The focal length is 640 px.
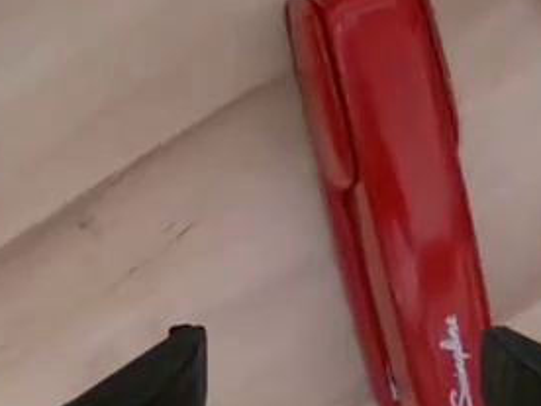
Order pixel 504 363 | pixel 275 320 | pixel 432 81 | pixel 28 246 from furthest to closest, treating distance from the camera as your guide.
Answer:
pixel 275 320 > pixel 28 246 > pixel 432 81 > pixel 504 363

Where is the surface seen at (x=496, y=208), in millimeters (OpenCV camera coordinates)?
(91, 3, 253)

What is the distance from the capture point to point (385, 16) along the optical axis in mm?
187

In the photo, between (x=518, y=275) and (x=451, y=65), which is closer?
(x=451, y=65)

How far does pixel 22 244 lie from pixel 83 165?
3.7cm

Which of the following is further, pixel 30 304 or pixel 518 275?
pixel 518 275

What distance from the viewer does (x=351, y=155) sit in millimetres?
195

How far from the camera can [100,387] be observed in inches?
3.14

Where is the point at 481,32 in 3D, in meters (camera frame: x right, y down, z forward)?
(0.077, -0.062, 0.235)

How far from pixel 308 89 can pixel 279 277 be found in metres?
0.076

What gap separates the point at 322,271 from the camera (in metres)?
0.249

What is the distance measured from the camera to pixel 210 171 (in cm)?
23.3

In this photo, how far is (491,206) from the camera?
252 millimetres

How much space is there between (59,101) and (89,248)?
53 millimetres

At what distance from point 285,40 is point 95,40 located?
6.4 cm

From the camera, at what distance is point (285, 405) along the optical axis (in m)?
0.262

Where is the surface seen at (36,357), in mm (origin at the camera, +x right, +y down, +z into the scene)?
(-89, 59, 241)

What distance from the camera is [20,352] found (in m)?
0.240

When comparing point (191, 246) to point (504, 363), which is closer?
point (504, 363)

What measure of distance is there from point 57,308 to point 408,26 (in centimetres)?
15.9

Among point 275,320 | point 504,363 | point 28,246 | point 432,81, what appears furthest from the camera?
point 275,320

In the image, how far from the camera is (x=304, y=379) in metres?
0.260

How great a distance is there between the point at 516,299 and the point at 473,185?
2.21 inches
